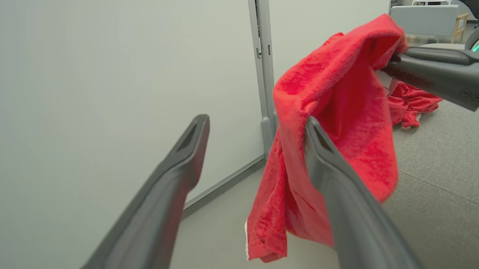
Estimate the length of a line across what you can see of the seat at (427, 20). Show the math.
Physical size ≈ 28.4 cm
Opposite edges: (425, 35), (431, 5)
Size in the image = √((431 - 425)² + (35 - 5)²) = 31 px
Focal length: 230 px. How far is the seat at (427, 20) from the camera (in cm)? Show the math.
Depth = focal length × physical size / size in the image = 230 × 28.4 / 31 = 210.7 cm
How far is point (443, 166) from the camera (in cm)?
39.7
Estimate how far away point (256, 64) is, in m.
0.78
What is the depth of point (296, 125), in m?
0.11
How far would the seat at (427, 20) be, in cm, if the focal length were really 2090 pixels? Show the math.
Depth = focal length × physical size / size in the image = 2090 × 28.4 / 31 = 1914.7 cm
